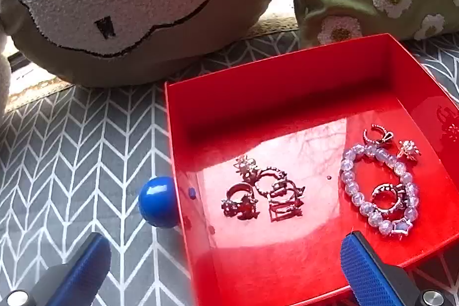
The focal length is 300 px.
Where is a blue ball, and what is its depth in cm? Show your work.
Pixel: (159, 202)
Endpoints: (153, 178), (161, 228)
Span in pixels = √((161 - 153)² + (228 - 178)²) = 51 px
True span ≈ 3.3 cm
Distance = focal length · true span / span in pixels = 300 · 3.3 / 51 = 19.4 cm
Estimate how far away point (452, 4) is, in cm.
24.3
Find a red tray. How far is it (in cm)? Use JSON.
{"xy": [274, 69], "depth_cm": 23.7}
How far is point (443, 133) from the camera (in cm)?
19.1
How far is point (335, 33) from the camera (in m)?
0.272
